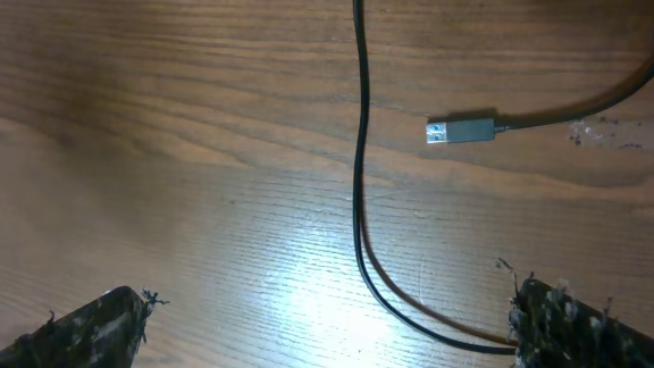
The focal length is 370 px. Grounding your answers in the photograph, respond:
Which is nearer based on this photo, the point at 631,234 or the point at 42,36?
the point at 631,234

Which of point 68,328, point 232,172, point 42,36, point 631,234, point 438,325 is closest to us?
point 68,328

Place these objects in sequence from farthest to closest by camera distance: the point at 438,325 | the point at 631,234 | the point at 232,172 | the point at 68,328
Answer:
the point at 232,172, the point at 438,325, the point at 631,234, the point at 68,328

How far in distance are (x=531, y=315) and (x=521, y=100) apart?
0.17 meters

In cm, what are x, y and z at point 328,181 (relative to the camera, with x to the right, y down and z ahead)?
(0.1, -0.2, 25.8)

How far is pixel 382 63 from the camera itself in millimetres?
236

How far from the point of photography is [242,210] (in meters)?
0.28

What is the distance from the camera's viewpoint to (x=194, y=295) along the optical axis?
0.30m

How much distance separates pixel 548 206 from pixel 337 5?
0.596 feet

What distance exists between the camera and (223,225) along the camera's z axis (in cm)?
28.7

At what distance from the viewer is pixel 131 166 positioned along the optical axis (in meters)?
0.30

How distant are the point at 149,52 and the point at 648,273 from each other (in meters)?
0.36

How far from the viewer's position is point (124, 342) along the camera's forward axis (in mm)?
85

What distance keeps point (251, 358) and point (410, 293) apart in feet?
0.48

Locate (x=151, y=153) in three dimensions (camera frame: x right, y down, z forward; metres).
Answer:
(-0.141, -0.024, 0.293)

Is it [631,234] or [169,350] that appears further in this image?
[169,350]

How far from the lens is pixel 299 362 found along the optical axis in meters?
0.29

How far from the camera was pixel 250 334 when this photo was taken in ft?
0.98

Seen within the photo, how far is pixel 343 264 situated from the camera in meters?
0.27

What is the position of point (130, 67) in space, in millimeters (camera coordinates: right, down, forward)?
(-154, -91, 285)

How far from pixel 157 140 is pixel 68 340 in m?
0.24

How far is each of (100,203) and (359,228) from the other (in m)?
0.23

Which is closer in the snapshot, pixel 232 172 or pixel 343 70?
pixel 343 70
